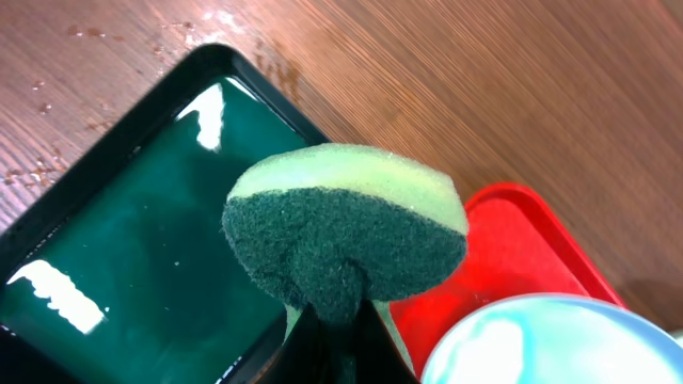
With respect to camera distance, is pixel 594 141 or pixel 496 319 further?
pixel 594 141

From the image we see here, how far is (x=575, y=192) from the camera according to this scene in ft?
1.095

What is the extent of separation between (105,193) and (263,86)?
14.6 cm

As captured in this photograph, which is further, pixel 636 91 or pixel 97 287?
pixel 636 91

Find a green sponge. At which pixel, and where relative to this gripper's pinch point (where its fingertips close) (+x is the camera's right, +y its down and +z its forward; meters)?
(347,228), offset (0.002, -0.025, -0.015)

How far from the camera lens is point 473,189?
316 mm

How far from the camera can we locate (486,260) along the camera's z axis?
0.314 meters

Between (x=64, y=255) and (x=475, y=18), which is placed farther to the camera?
(x=475, y=18)

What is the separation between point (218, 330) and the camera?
27.6 centimetres

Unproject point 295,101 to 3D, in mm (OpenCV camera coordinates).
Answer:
(-39, -77, 291)

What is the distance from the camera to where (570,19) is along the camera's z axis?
33.5cm

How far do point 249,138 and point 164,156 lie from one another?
2.61 inches

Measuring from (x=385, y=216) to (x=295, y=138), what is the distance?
21.8 centimetres

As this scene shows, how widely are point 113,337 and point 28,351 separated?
2.18 inches

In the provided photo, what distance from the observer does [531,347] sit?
0.299 metres

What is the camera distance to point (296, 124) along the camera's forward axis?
283 mm

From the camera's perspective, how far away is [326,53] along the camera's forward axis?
0.297 metres

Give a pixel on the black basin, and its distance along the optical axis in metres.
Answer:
[117,245], 0.264 metres

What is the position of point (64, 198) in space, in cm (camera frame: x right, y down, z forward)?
(-19.6, 0.4, 24.2)
